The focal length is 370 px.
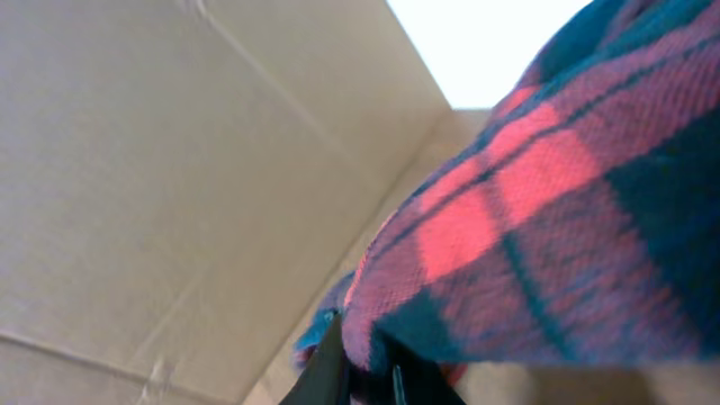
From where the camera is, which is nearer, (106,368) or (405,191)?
(106,368)

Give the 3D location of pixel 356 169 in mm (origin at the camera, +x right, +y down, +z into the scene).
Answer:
(-9, -53, 571)

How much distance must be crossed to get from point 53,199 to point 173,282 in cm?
14.8

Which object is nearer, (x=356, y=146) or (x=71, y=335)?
(x=71, y=335)

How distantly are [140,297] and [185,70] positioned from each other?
26.1 cm

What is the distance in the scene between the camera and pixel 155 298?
1.381 ft

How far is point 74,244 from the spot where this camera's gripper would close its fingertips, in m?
0.397

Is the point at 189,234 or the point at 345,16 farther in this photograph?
the point at 345,16

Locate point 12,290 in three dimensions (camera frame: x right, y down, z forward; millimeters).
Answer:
(-333, 83, 345)

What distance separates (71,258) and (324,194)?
0.307 metres

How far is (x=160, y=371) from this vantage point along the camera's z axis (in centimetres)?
44.3

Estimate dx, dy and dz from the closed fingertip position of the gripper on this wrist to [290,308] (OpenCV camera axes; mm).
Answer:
(-104, 122, 444)

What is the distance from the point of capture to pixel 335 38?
515 mm

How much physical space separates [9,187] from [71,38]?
5.84 inches

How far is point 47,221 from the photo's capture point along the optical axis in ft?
1.147

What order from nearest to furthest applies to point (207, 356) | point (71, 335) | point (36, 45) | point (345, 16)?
point (36, 45) < point (71, 335) < point (207, 356) < point (345, 16)

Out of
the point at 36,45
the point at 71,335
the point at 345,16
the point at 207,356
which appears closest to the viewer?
the point at 36,45

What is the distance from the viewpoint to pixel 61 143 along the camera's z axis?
0.346 meters

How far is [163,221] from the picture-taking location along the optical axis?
413 millimetres

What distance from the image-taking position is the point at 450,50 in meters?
0.558

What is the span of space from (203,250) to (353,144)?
0.261 metres

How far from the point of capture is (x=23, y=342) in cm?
35.9

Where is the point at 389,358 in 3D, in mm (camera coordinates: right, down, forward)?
(5, 29, 68)

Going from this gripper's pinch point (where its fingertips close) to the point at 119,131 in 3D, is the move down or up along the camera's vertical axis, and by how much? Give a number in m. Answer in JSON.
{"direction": "up", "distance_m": 0.108}

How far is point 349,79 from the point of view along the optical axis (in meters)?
0.539

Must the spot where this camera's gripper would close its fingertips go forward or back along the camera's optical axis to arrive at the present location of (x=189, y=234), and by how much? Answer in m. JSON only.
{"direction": "forward", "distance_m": 0.338}

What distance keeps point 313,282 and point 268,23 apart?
0.364m
